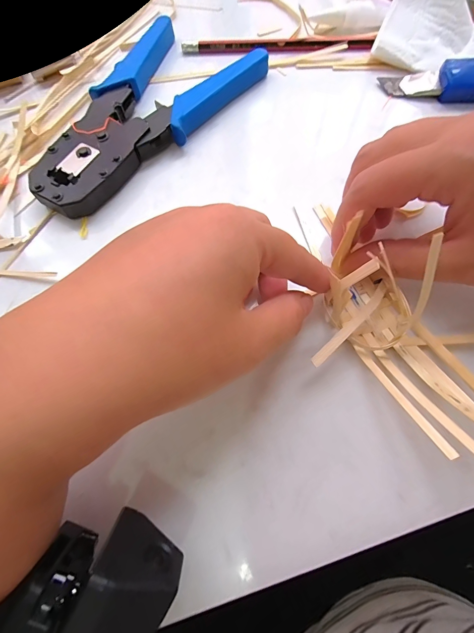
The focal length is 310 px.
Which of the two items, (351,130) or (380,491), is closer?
(380,491)

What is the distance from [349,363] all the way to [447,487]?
0.07 meters

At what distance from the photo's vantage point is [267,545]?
0.14 m

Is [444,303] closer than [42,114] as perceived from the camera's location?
Yes

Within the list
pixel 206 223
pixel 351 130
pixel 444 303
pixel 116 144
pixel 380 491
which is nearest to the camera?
pixel 206 223

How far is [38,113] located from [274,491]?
309mm

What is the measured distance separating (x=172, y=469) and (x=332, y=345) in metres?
0.10

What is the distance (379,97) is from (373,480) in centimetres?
26.8

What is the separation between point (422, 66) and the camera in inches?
9.34

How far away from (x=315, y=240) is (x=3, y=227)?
20.4cm

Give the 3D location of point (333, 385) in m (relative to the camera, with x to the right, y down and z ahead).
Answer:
(0.051, 0.036, 0.161)

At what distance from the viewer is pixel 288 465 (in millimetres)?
150

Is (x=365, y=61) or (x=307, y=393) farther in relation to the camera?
(x=365, y=61)

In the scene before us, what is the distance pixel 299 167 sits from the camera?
0.23 meters

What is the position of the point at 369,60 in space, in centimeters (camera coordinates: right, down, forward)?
(10.7, -20.7, 24.8)

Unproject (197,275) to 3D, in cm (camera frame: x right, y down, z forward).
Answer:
(-1.2, -1.2, 9.2)

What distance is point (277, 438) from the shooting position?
15.4cm

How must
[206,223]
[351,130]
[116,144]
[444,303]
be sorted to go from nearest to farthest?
[206,223], [444,303], [116,144], [351,130]

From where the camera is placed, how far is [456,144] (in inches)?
4.59

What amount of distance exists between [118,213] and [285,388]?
157 mm

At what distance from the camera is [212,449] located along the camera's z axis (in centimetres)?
15.4

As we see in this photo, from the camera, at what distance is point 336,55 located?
0.821 ft

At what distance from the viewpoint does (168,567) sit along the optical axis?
0.355 feet
